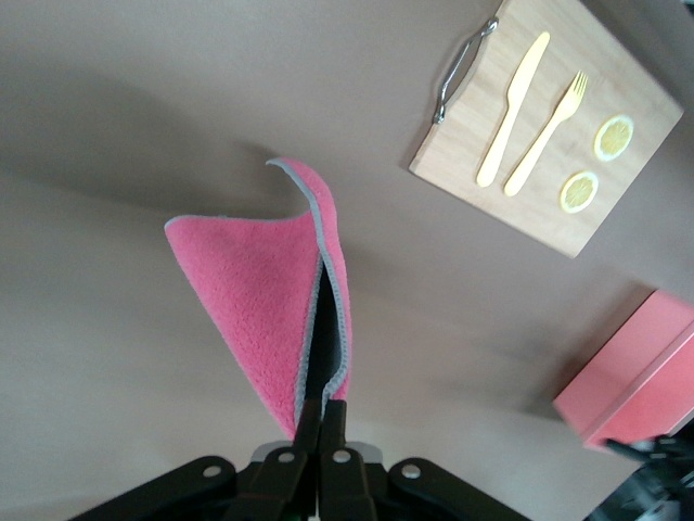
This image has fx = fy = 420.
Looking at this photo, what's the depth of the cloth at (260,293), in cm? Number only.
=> 21.2
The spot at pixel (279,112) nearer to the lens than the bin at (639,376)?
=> yep
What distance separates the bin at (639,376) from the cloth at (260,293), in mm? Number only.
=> 838
